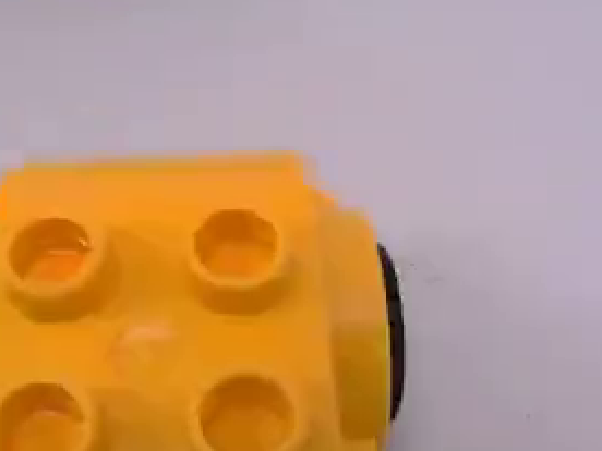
What's the length of the vector from the point at 134,388 to the point at 275,312 in cm? Just the number.
1.7
What's the length of the vector from the point at 149,49 to the point at 284,66 in cm? Just the number.
2.8
What's the length of the vector from the point at 306,9 to the point at 254,399 in cm? Just the number.
12.0
When you look at this picture and think about how far things are from the camera, which would you say is nearer, the point at 563,288 or the point at 149,49?
point at 563,288
Looking at this photo, what's the depth of the point at 254,399 in cm? Just the number.
8.2
